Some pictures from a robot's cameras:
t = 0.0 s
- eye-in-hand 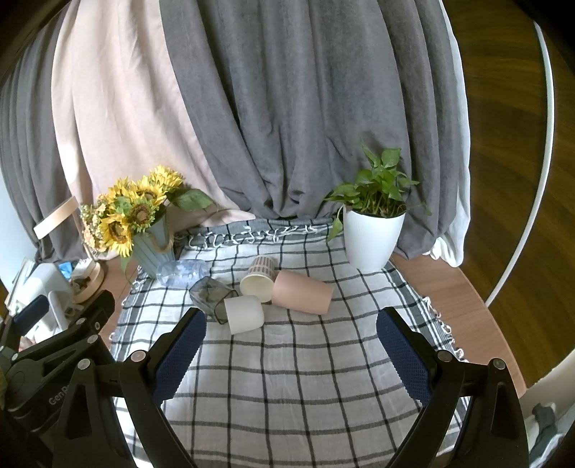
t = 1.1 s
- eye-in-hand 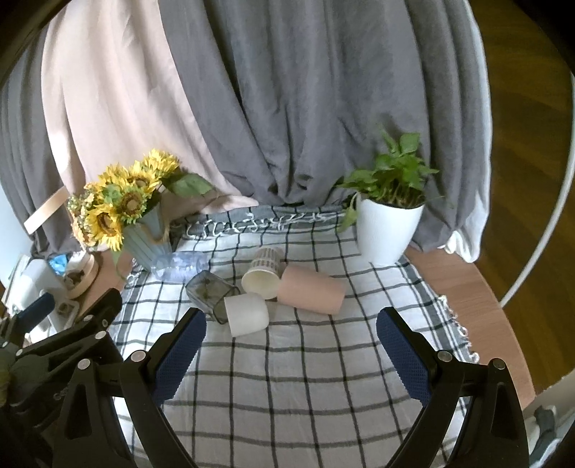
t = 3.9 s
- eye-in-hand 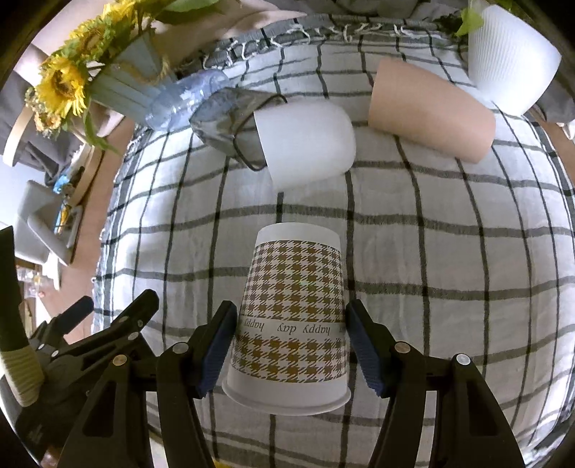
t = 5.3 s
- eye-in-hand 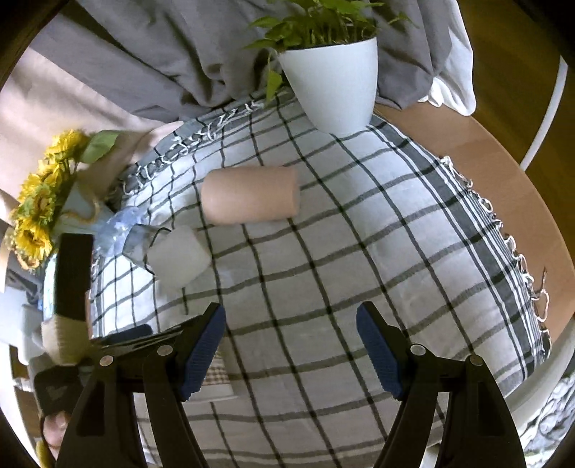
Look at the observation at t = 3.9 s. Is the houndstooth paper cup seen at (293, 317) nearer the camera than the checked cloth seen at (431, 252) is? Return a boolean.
True

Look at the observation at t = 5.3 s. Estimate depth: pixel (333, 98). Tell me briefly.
In camera coordinates, pixel (333, 98) has a depth of 24.3 cm.

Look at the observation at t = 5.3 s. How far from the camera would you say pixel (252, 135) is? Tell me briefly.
Pixel (252, 135) sits 36.3 cm from the camera.

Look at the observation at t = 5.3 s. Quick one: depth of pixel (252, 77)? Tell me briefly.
In camera coordinates, pixel (252, 77) has a depth of 33.2 cm.

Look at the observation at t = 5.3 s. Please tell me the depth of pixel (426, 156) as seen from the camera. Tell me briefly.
Pixel (426, 156) lies at roughly 24.2 cm from the camera.

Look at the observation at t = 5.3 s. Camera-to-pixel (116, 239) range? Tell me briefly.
Measured from the camera, pixel (116, 239) is 36.4 cm away.

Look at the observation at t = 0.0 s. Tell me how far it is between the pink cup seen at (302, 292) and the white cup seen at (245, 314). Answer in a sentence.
A string stretched from the pink cup seen at (302, 292) to the white cup seen at (245, 314) would measure 11.0 cm.

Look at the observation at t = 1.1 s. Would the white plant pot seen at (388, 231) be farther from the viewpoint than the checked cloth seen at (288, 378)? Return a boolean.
True

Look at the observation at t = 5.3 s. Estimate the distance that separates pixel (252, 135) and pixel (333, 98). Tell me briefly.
Going straight from pixel (252, 135) to pixel (333, 98) covers 17.5 cm.

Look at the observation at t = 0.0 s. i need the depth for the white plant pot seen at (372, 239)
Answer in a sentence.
The camera is separated from the white plant pot seen at (372, 239) by 43.6 cm.

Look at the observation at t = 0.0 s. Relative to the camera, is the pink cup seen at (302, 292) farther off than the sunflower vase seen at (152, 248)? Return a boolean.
False

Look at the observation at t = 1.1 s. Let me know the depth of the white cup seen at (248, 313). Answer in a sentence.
Relative to the camera, the white cup seen at (248, 313) sits at a depth of 32.4 cm.

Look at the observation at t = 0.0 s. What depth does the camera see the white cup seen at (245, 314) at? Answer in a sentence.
The camera is separated from the white cup seen at (245, 314) by 36.2 cm.

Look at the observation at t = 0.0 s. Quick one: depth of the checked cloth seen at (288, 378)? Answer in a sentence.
Judging by eye, the checked cloth seen at (288, 378) is 31.3 cm from the camera.

